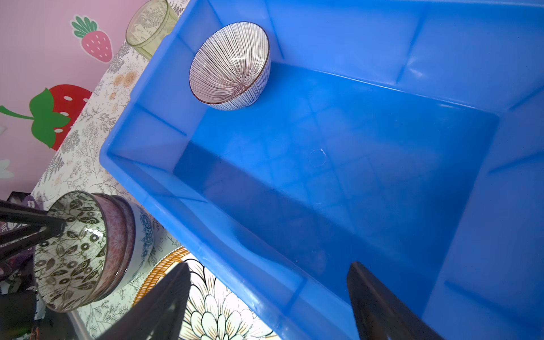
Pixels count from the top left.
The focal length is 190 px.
Is the black-floral bowl near (70, 256) closer to the image's right edge than to its left edge? no
Want the black-floral bowl near (70, 256) closer to the image centre? Push it from which side, right or left? left
